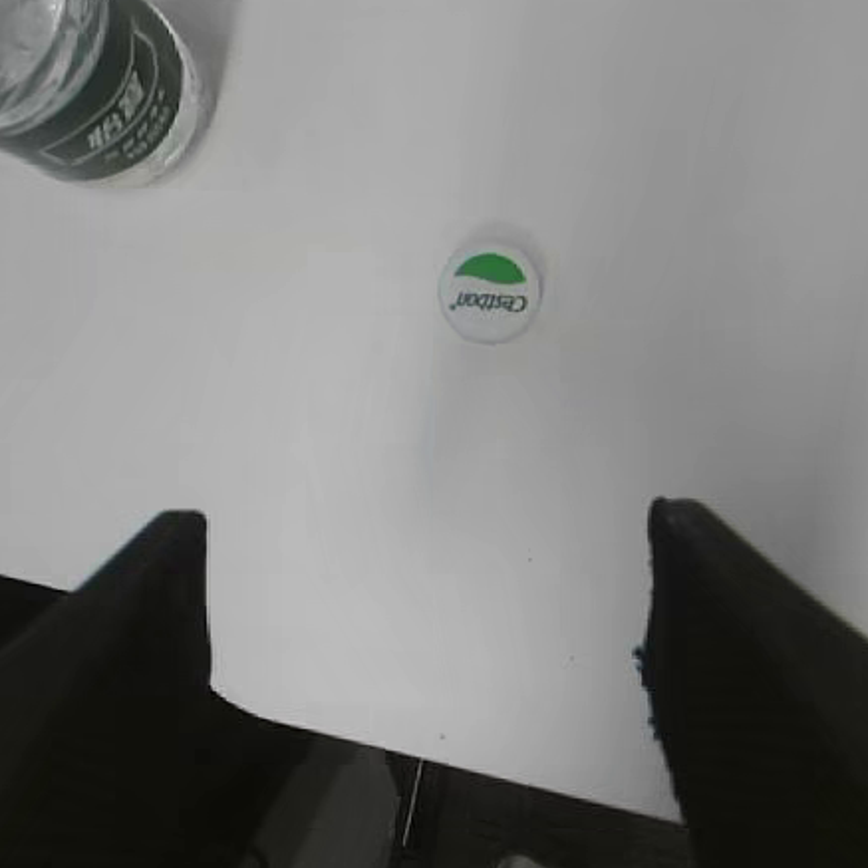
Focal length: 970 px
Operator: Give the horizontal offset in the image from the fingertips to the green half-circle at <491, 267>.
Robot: right by 2.3cm
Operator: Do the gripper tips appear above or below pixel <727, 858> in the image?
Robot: above
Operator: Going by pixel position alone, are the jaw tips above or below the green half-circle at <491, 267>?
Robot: below
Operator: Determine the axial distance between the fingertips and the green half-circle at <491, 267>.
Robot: ~18.3cm
